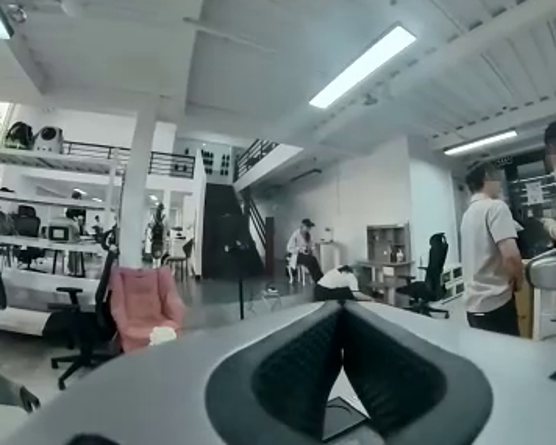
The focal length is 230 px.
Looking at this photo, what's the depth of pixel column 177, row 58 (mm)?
1807
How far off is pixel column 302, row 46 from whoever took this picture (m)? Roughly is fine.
1.74
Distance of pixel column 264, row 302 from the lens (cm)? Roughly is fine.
330
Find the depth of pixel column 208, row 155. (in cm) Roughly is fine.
706
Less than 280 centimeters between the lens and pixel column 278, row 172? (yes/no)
No.
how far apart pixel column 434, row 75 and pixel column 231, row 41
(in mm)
1933
